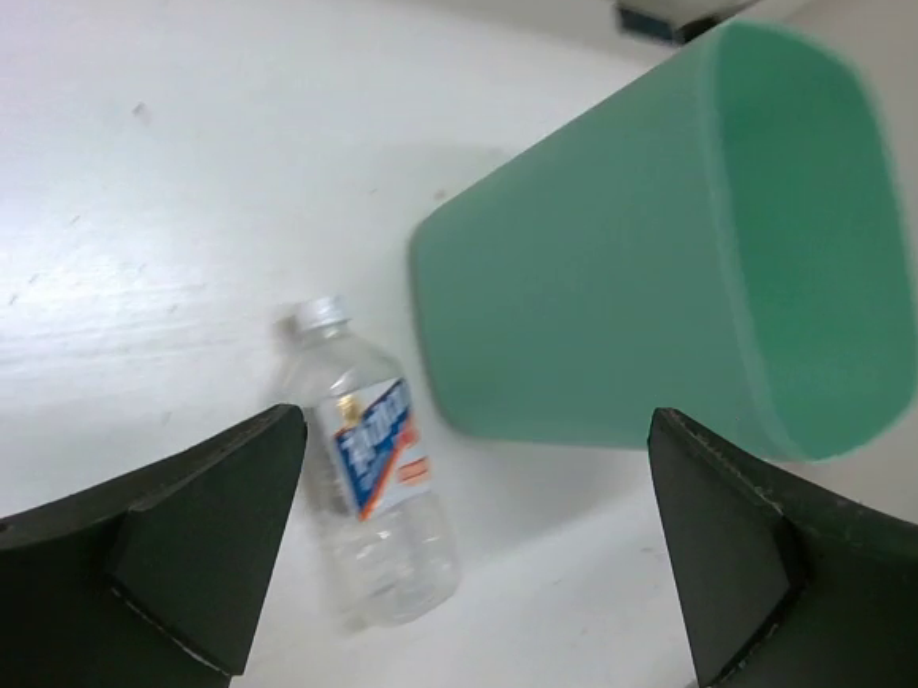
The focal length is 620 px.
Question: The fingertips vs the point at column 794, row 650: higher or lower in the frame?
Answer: higher

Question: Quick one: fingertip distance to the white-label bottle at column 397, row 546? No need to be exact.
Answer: 10 inches

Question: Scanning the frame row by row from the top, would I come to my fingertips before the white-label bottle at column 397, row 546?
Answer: yes

